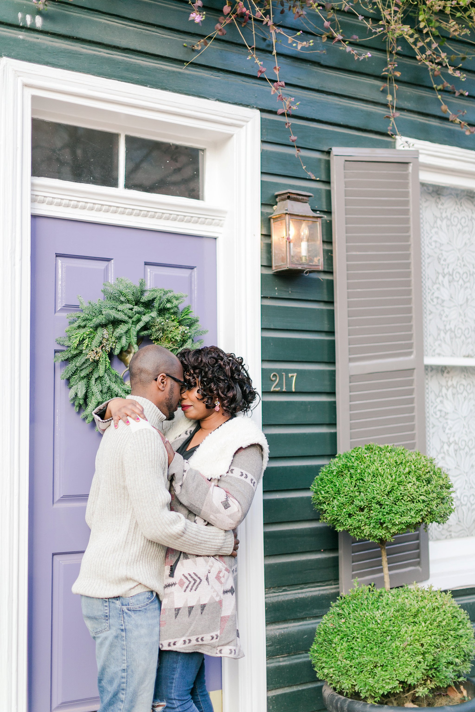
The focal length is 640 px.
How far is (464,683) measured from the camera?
2.56 m

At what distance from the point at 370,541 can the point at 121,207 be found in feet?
6.27

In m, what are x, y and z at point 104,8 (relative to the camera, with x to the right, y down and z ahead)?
(-0.55, -1.43, 2.65)

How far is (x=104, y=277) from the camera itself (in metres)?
2.67

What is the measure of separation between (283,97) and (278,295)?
35.4 inches

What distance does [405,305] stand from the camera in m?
3.26

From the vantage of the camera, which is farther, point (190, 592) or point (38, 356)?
point (38, 356)

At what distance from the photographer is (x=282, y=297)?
300 cm

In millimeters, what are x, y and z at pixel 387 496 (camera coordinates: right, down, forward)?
(604, 566, 2576)

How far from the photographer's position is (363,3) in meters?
3.37

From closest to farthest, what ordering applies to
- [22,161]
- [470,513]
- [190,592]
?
1. [190,592]
2. [22,161]
3. [470,513]

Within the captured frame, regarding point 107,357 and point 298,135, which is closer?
point 107,357

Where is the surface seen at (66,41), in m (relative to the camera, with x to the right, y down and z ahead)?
(-0.68, -1.26, 2.56)

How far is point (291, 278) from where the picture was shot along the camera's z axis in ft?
9.91

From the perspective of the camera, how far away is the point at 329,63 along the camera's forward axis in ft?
10.5

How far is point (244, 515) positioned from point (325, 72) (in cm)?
226

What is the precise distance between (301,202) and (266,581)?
1.72m

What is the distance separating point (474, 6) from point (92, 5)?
2303 mm

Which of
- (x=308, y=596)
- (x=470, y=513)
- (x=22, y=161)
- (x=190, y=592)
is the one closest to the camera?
(x=190, y=592)

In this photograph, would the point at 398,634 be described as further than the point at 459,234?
No

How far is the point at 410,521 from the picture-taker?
2.58m

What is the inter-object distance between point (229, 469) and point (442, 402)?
1.87m

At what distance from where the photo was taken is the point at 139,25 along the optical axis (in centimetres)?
273
